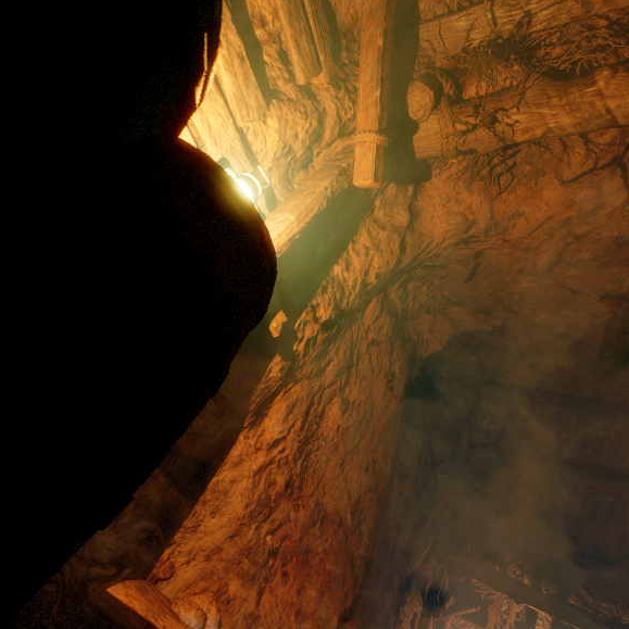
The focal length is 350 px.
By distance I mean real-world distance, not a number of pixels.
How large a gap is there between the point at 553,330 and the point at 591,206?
1.90 meters

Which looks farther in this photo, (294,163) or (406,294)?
(406,294)

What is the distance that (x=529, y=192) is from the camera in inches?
140

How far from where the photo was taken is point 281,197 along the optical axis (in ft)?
8.63

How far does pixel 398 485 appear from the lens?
224 inches

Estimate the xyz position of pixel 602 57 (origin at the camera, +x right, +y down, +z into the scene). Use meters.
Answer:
(2.34, -2.09, 2.76)

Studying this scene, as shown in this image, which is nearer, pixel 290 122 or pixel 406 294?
pixel 290 122

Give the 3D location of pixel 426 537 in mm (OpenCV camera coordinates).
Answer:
(2446, 4848, 7415)

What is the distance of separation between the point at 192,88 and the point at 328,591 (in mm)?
4327

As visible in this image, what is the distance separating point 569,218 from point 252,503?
4.26m

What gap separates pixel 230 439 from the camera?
9.73ft

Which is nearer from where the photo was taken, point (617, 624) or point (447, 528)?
point (617, 624)

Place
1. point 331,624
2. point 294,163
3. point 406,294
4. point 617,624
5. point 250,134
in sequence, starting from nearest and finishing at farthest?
1. point 250,134
2. point 294,163
3. point 331,624
4. point 406,294
5. point 617,624

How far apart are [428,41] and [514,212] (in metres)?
1.84

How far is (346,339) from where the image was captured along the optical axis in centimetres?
388

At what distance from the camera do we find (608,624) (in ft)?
20.3

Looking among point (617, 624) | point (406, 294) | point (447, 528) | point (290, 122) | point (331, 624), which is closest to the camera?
point (290, 122)

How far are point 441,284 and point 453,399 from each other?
3151 millimetres

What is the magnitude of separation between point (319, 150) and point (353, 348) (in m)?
2.18

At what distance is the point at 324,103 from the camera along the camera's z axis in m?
2.53

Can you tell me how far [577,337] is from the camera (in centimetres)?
456

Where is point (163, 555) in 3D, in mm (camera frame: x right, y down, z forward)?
(-1129, 1814, 2635)

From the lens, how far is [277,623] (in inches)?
122
